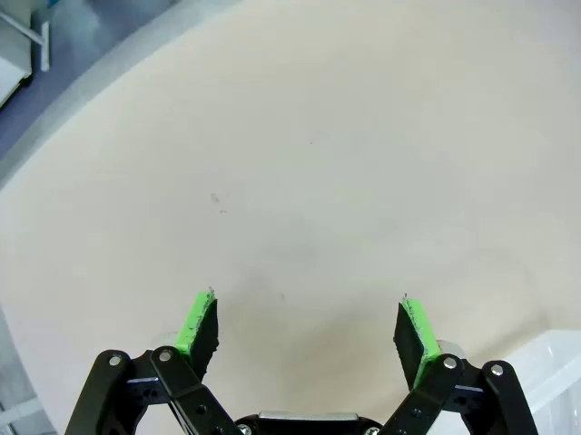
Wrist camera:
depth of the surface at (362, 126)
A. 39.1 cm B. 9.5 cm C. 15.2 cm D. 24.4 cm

D

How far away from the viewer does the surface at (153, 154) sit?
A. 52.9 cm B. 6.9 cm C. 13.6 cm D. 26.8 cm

D

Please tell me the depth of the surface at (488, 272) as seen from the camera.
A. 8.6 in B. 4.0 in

A

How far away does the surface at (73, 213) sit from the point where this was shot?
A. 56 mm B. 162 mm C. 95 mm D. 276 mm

D

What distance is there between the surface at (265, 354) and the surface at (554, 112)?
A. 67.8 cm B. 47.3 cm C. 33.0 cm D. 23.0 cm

C

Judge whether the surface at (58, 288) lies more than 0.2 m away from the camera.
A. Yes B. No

A

